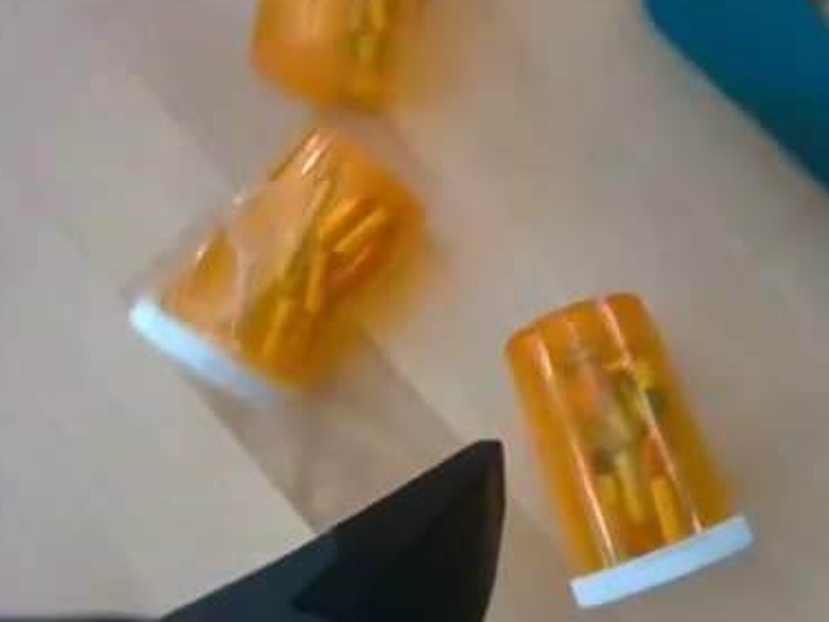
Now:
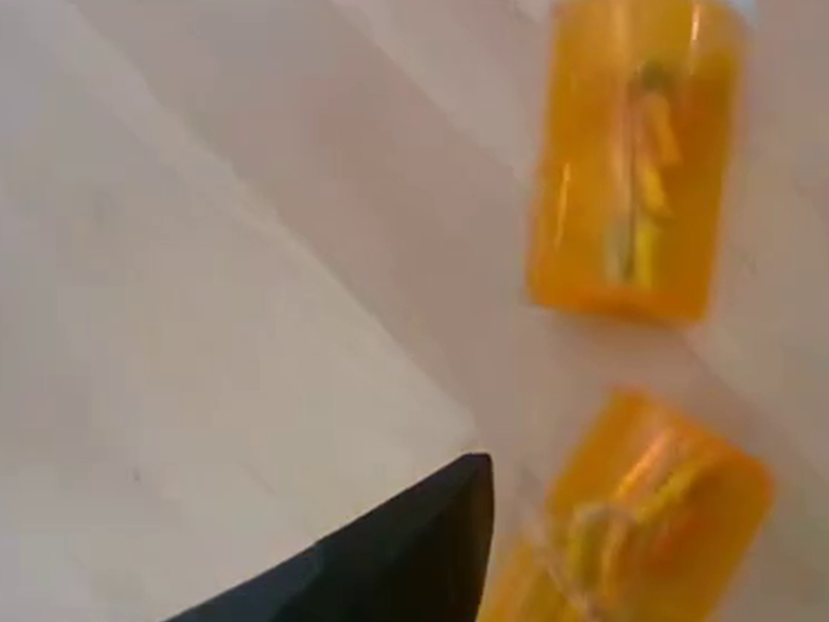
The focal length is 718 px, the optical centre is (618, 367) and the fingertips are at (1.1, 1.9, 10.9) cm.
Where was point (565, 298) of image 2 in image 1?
[276, 62]
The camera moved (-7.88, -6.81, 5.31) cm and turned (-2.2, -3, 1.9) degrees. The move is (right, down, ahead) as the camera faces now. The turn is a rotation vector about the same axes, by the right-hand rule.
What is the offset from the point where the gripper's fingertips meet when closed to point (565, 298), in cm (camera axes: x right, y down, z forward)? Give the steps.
Same point in image 1: (276, 62)
Lens distortion: small
Corrected for the turn = (276, 62) rotated by (2.2, 3, -1.9) degrees = (306, 48)
Disparity in x = 306 - 565 = -259 px
Pixels from centre = 306 - 618 = -312 px
Depth = (focal length * move right - pixels from centre * move ahead) / disparity = (718 * (-7.88) - (-312) * 5.31) / (-259) = (-5657.84 - (-1656.72)) / (-259) = -4001.12 / (-259) = 15.4 cm
Right of the camera = (x - centre x) * depth / focal length = (565 - 618) * 15.4 / 718 = -1.1 cm
Down from the camera = (y - centre y) * depth / focal length = (298 - 367) * 15.4 / 718 = -1.5 cm
From the fingertips = (right, down, depth) - fingertips = (-1.1, -1.5, 15.4) - (1.1, 1.9, 10.9) = (-2.2, -3.4, 4.5) cm
Between the fingers? no
